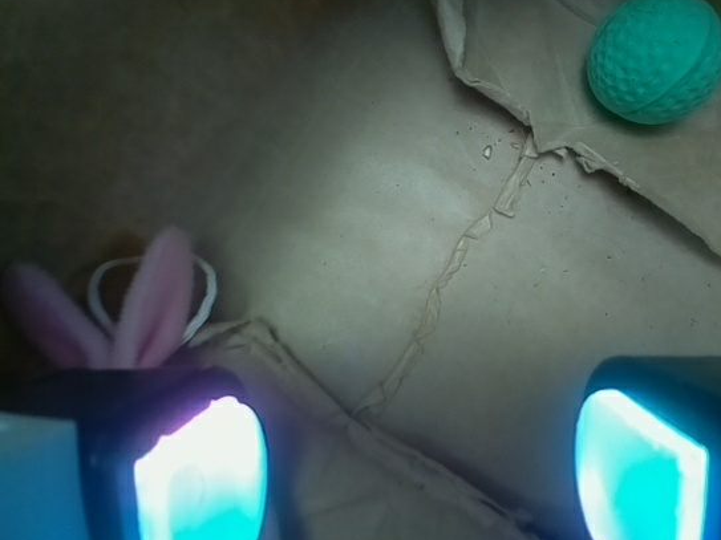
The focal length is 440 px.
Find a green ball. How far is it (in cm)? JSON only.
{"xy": [659, 52], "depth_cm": 12.3}
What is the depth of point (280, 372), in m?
0.130
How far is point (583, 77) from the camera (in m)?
0.154
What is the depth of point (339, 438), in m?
0.127
